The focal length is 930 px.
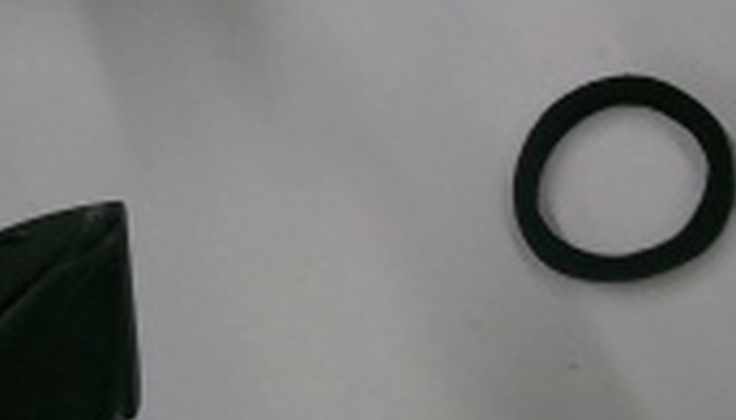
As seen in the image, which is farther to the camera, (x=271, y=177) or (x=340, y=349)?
(x=271, y=177)

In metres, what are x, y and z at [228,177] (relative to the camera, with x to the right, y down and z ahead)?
(-0.032, -0.008, 0.226)

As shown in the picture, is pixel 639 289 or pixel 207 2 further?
pixel 207 2

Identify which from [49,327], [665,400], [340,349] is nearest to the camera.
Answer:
[49,327]

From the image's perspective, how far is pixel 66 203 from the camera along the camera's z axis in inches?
9.30

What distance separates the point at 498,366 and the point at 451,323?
0.014 metres

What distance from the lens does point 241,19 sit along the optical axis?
246 millimetres

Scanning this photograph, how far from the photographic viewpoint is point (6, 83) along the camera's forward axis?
25.9 cm

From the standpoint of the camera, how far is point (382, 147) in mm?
218

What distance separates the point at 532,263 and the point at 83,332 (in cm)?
13.1

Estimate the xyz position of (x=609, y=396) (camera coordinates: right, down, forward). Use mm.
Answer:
(48, 36, 179)

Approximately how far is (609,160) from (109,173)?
0.122m

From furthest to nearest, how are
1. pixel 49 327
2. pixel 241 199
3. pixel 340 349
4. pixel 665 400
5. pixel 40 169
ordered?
pixel 40 169, pixel 241 199, pixel 340 349, pixel 665 400, pixel 49 327

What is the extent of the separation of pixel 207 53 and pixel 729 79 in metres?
0.130

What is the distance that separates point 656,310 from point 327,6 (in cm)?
11.5

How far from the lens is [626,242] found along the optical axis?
0.191 m

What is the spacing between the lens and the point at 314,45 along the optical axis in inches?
9.27

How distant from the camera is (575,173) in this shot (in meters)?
0.200

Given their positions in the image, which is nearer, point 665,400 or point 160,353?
point 665,400

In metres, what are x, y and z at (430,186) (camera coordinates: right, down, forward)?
(0.015, -0.005, 0.210)

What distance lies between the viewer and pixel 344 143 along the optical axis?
0.221 metres

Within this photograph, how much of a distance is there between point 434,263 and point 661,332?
0.164ft

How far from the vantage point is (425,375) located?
0.192 metres
